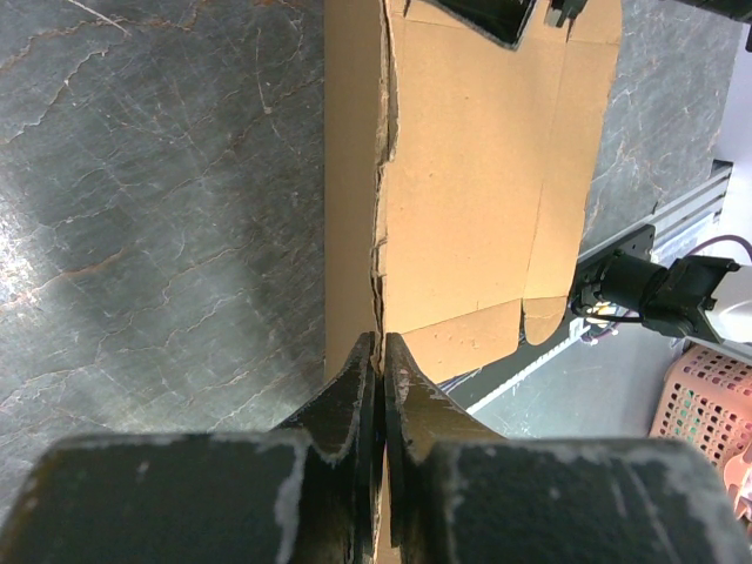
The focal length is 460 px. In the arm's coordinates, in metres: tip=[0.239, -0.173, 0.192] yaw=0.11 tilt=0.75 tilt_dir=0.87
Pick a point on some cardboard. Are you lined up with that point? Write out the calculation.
Cardboard: at (463, 140)
Where the gripper would land, going straight down: (218, 221)
Offset right in the image ≈ 0.202 m
Offset up in the image ≈ 0.037 m
Image right, in the arm's axes = (cos(yaw), sin(yaw)) = (cos(0.11), sin(0.11)) = (0.994, 0.110)
Image up, in the arm's axes = (-sin(yaw), cos(yaw)) = (-0.110, 0.994)
Move = offset right * image right + offset up * image up = 0.202 * (0.994, 0.110) + 0.037 * (-0.110, 0.994) = (0.197, 0.059) m
New position = tip + move = (0.239, -0.173) + (0.197, 0.059) = (0.436, -0.114) m
Distance to move = sqrt(0.197^2 + 0.059^2) = 0.206 m
Lined up (within 0.02 m)? 0.206 >= 0.02, so no
